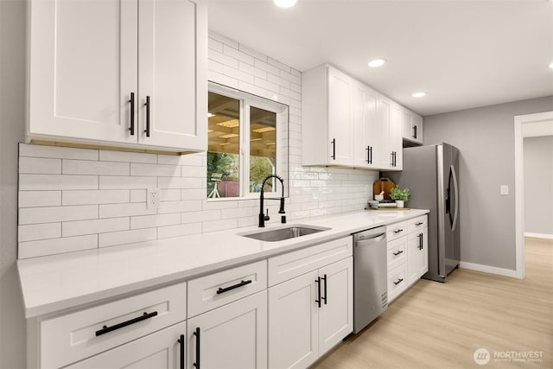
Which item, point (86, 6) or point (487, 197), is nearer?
point (86, 6)

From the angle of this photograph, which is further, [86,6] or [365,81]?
[365,81]

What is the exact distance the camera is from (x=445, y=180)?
12.1 feet

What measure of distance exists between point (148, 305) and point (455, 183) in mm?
4226

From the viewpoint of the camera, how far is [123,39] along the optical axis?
1314 millimetres

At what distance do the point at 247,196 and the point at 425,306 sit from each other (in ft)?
7.00

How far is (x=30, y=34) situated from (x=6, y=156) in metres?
0.57

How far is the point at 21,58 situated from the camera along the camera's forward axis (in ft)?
4.35

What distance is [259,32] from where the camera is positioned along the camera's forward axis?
211cm

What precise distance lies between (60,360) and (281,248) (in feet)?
3.26

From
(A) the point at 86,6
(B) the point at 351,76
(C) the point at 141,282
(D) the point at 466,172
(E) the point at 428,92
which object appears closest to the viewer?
(C) the point at 141,282

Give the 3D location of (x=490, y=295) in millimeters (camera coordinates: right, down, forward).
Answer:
(2422, 1253, 3201)

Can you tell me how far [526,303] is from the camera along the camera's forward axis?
2.97 metres

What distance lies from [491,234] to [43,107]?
505 centimetres

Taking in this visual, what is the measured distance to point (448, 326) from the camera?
247 cm

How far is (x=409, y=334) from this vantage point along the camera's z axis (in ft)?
7.61

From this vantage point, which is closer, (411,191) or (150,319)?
(150,319)

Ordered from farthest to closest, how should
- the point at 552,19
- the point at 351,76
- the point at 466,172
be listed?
the point at 466,172
the point at 351,76
the point at 552,19

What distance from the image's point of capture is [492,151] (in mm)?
4059

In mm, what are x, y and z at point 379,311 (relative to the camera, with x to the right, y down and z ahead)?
(897, 1103, 2455)

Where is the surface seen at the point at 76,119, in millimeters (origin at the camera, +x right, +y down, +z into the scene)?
(-838, -272, 1185)

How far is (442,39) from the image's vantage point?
222 centimetres

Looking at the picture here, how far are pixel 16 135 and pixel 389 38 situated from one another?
245 centimetres
